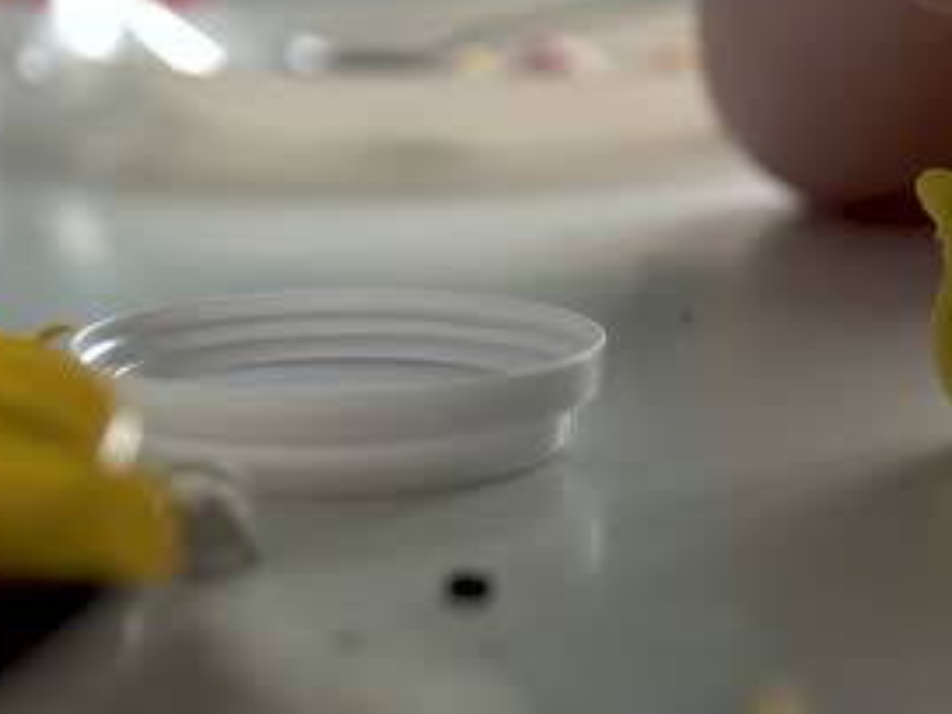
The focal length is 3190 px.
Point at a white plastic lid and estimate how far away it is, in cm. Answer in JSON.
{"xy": [348, 383], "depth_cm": 42.5}
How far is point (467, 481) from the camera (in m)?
0.391
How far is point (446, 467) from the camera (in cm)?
38.9
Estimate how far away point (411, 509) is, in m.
0.382
